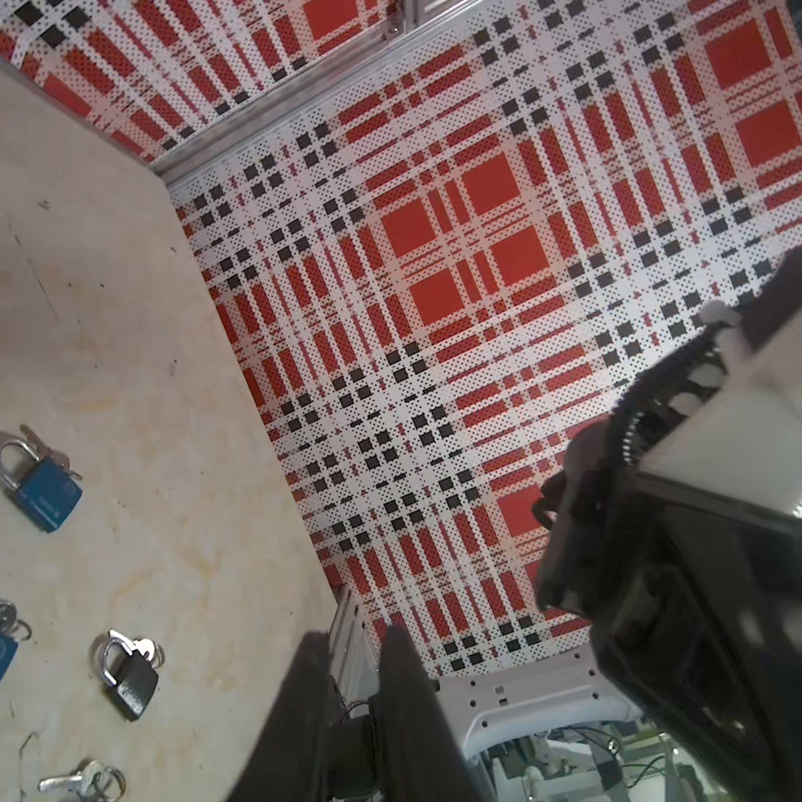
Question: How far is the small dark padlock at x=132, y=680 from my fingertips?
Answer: 29.4 cm

